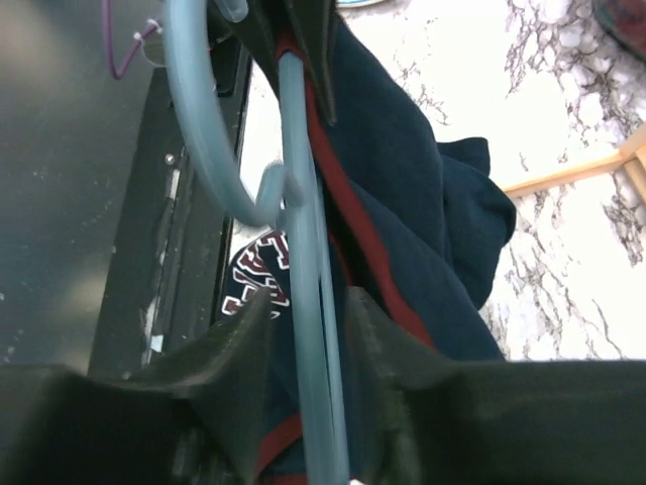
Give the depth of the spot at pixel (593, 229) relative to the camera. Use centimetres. 36.1 centimetres
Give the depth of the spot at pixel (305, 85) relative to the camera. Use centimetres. 17.8 centimetres
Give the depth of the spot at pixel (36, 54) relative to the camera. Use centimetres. 54.9 centimetres
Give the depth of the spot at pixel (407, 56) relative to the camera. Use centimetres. 45.2 centimetres
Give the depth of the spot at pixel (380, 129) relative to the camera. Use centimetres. 23.4 centimetres
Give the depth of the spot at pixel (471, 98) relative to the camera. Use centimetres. 42.2 centimetres
